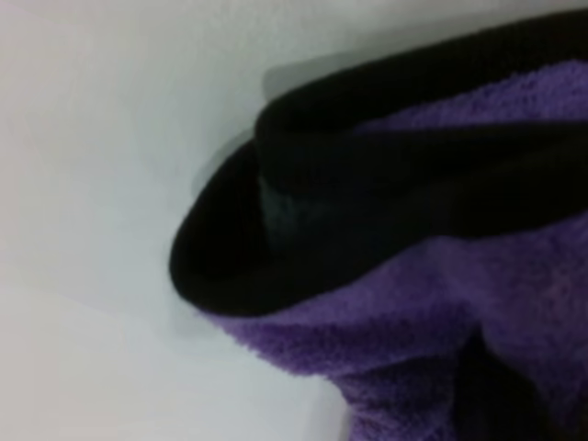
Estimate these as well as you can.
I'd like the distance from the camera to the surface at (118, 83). It's about 10.4 centimetres away.
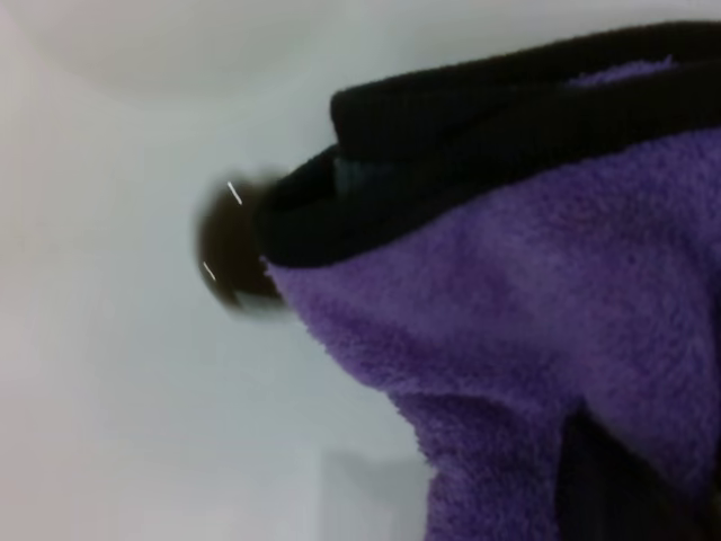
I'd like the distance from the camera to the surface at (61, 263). It's about 14.9 centimetres away.
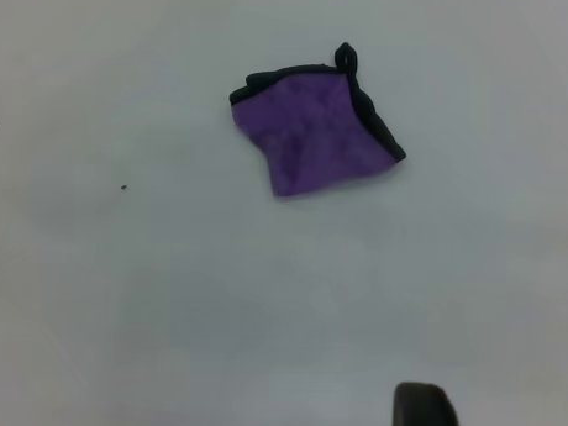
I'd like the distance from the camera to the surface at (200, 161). It's about 59.8 centimetres away.
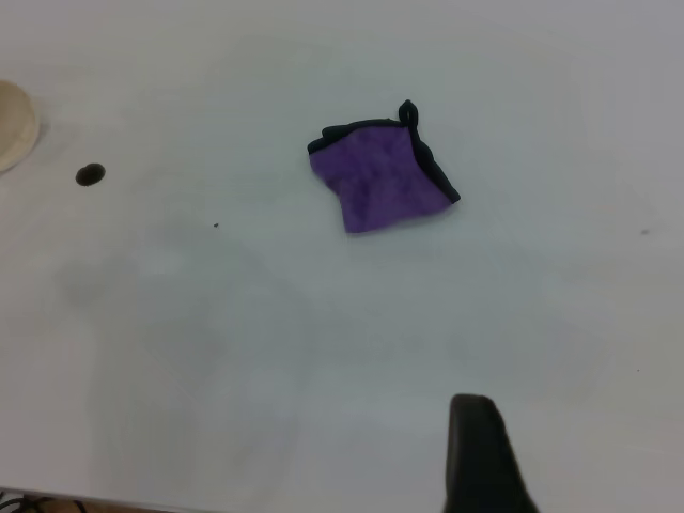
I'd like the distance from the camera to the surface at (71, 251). It's about 58.8 centimetres away.
